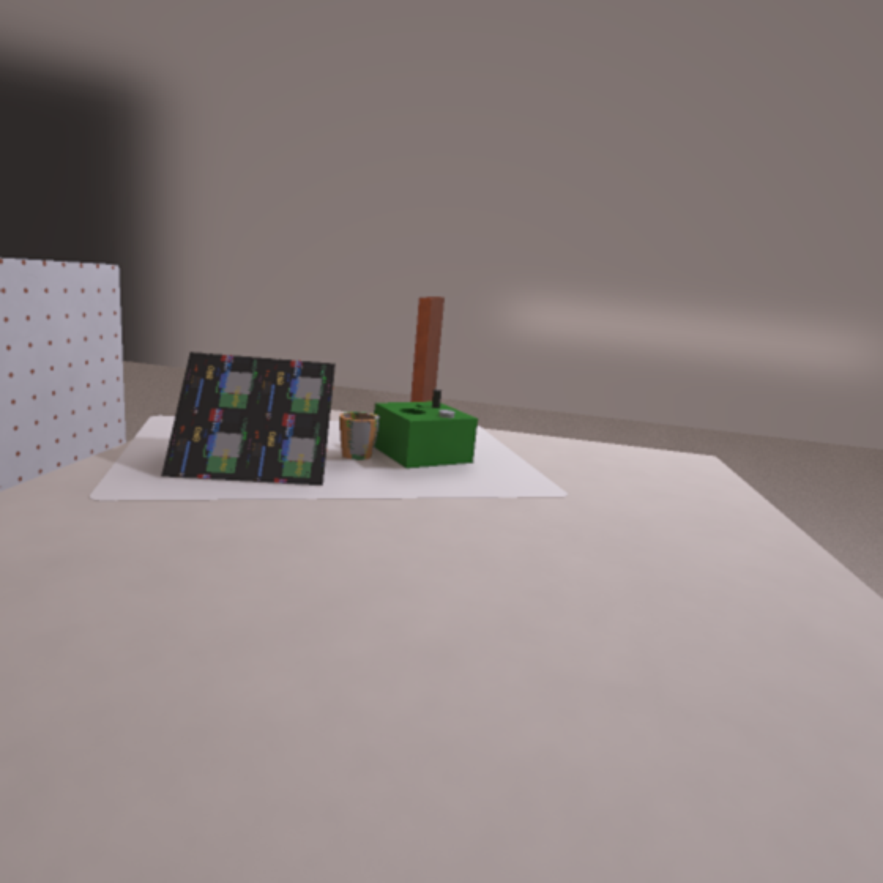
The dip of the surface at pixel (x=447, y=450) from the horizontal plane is 90 degrees.
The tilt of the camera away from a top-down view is 75 degrees.
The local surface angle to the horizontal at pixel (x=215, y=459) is 49 degrees.
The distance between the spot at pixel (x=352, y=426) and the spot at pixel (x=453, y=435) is 13.1 cm.
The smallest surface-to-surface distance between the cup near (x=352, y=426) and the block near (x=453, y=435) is 1.4 cm.
